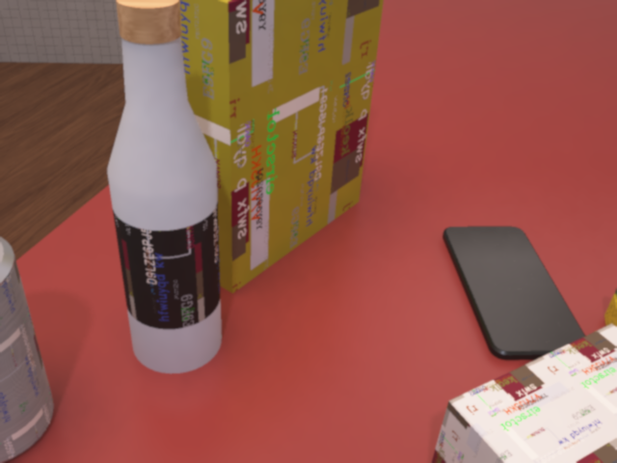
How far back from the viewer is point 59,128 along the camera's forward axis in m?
2.257

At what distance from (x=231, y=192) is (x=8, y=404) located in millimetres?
184

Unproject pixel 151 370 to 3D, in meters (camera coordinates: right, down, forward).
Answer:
(-0.102, 0.091, 0.424)

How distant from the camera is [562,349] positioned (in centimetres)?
36.0

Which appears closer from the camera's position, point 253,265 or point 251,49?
point 251,49

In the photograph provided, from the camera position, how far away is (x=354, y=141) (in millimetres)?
546

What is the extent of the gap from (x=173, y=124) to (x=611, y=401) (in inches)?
10.45

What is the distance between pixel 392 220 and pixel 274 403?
0.752 ft

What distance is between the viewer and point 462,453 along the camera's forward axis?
0.329 metres

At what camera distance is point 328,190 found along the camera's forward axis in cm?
54.4

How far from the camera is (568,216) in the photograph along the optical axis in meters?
0.601

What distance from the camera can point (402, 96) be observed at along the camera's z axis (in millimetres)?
796

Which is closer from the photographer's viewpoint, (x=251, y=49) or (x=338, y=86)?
(x=251, y=49)

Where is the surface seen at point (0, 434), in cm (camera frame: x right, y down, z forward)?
(-16.5, 10.9, 34.8)

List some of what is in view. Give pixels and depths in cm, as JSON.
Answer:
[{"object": "phone", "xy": [510, 292], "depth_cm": 49.6}, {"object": "bottle", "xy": [164, 198], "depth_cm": 34.4}]

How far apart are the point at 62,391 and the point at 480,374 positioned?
27.2cm

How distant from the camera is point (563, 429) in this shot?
0.316 metres

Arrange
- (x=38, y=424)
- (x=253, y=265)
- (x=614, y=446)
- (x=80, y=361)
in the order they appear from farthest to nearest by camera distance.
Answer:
(x=253, y=265), (x=80, y=361), (x=38, y=424), (x=614, y=446)
